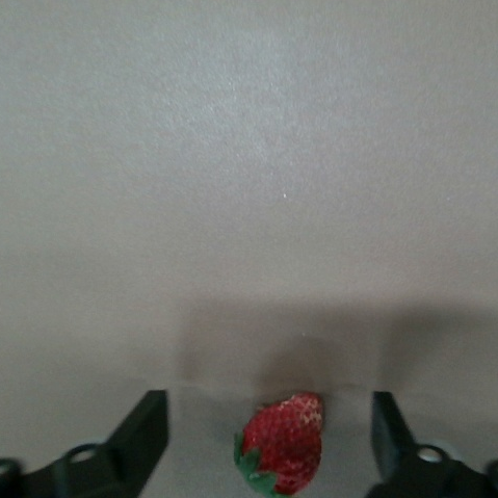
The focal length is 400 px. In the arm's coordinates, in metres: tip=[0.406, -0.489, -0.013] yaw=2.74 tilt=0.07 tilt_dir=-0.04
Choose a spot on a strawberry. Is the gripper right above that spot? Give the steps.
Strawberry: pixel (279, 445)
Where the gripper would land: (270, 405)
Error right in the picture ≈ 0.007 m
Error up in the picture ≈ 0.001 m
Picture right, in the arm's axes = (cos(yaw), sin(yaw)) = (cos(2.74), sin(2.74)) = (-0.920, 0.391)
Picture up, in the arm's axes = (-sin(yaw), cos(yaw)) = (-0.391, -0.920)
Move = error right × picture right + error up × picture up = 0.007 × (-0.920, 0.391) + 0.001 × (-0.391, -0.920) = (-0.007, 0.002) m
New position = tip + move = (0.406, -0.489) + (-0.007, 0.002) = (0.399, -0.487) m
Length of the move = √((-0.007)² + 0.002²) = 0.007 m
Lined up (within 0.02 m)? 0.007 < 0.02, so yes
